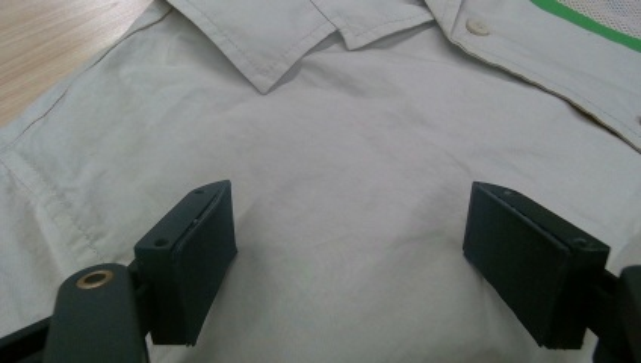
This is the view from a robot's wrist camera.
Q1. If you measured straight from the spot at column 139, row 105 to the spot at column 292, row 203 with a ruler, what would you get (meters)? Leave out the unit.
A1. 0.074

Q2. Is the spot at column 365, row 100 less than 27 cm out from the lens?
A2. Yes.

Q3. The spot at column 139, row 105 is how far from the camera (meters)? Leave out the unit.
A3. 0.128

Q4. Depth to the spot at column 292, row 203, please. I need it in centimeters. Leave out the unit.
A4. 10.9

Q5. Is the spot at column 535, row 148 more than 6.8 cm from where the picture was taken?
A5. Yes.

